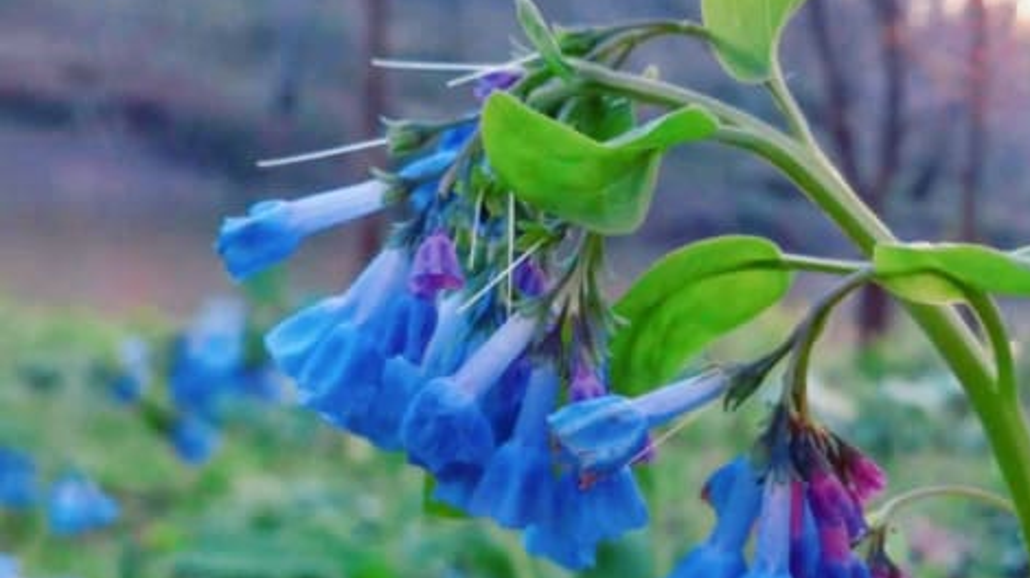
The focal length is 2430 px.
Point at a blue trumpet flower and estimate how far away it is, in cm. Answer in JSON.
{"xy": [290, 226], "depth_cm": 34.9}
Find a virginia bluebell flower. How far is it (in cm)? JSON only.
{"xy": [627, 421], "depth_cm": 31.5}
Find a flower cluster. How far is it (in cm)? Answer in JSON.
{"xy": [559, 428], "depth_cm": 31.2}
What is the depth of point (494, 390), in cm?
32.9
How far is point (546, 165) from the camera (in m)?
0.30
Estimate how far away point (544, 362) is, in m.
0.33
